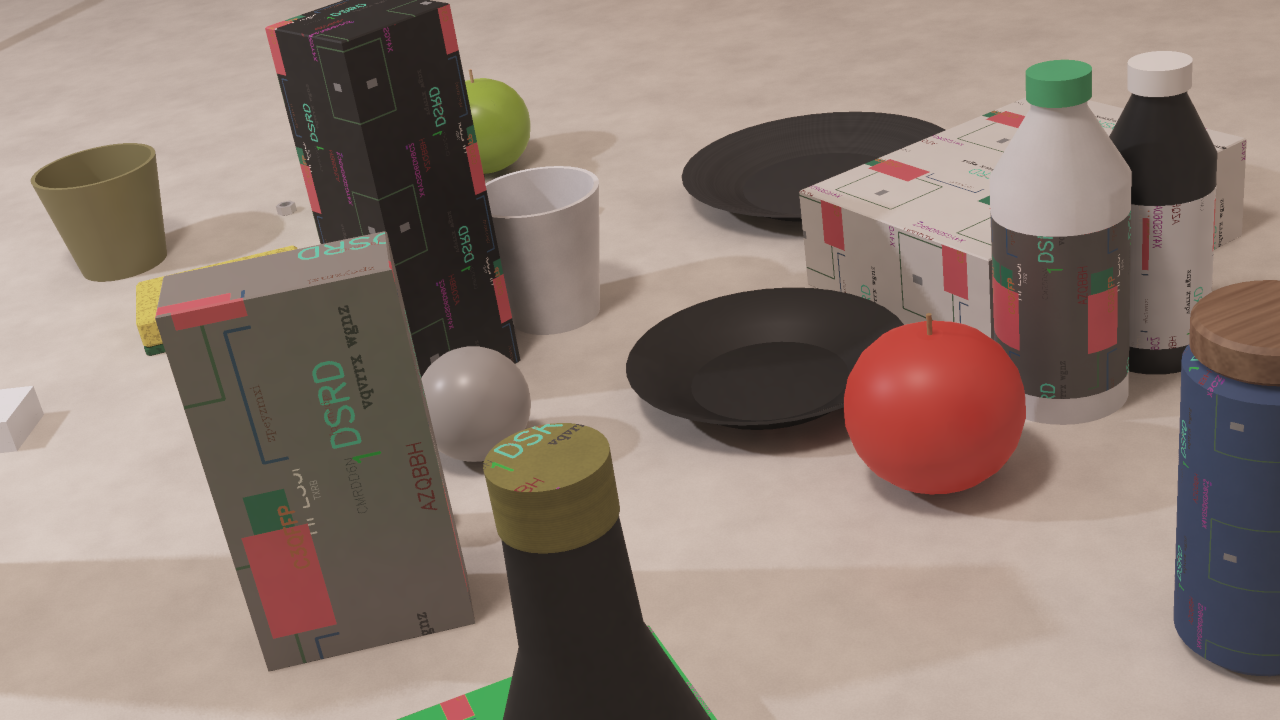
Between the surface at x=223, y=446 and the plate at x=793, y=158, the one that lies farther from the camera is the plate at x=793, y=158.
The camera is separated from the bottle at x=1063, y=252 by 722mm.
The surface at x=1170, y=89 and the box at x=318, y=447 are 434mm apart.
